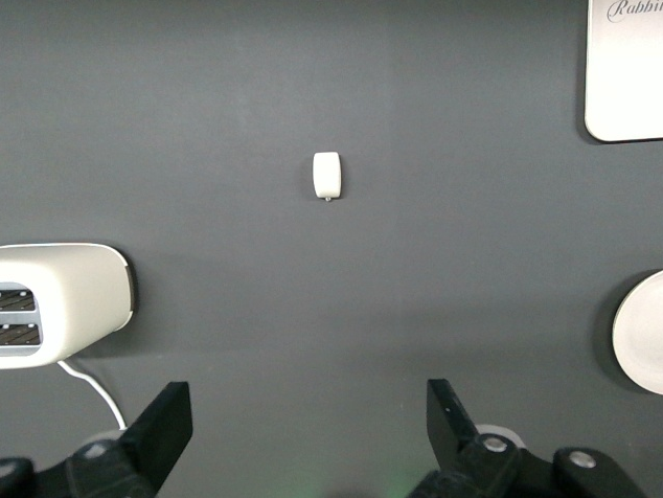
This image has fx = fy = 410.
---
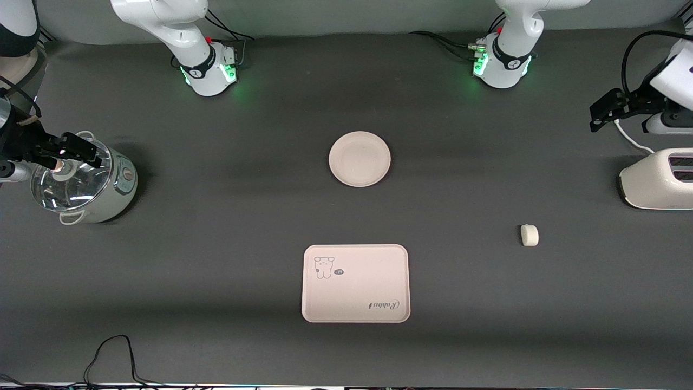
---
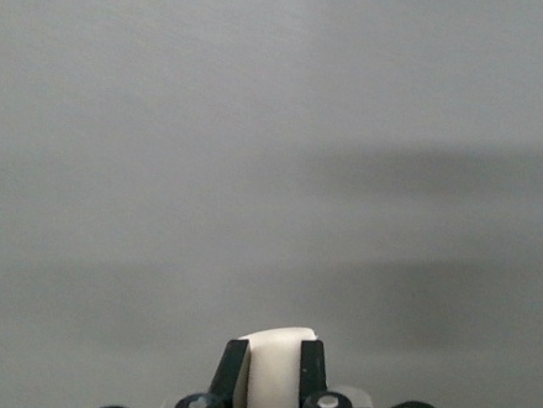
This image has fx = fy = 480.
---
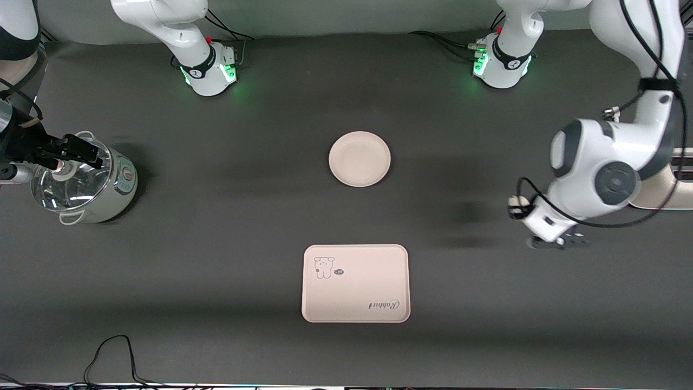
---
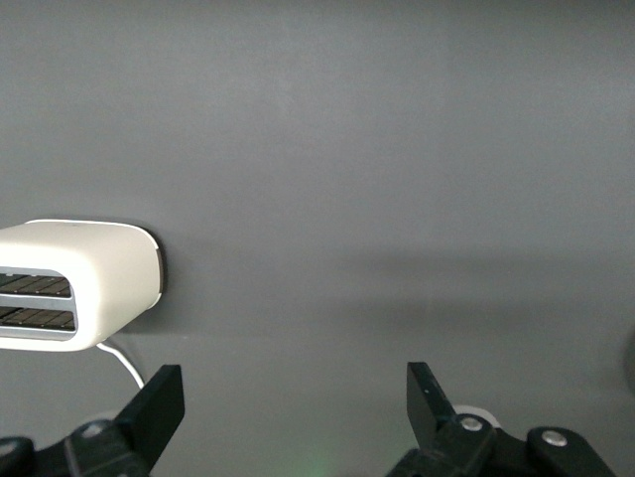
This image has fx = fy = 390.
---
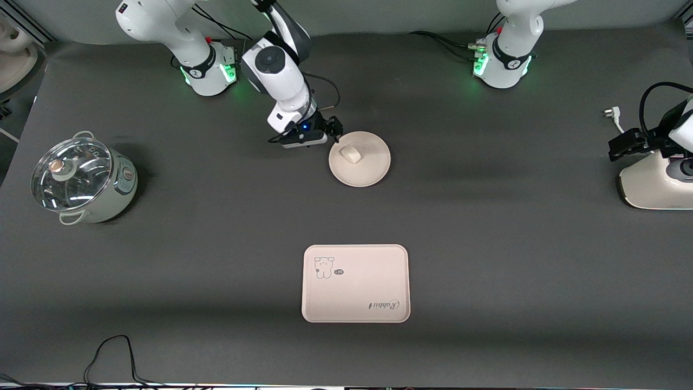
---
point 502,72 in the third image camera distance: 274 mm
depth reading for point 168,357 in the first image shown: 635 mm
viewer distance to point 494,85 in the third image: 276 mm
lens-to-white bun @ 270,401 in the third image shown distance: 147 mm
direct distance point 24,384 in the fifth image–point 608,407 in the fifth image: 955 mm
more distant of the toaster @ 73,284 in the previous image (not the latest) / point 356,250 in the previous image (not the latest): point 356,250 in the previous image (not the latest)
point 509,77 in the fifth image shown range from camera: 492 mm
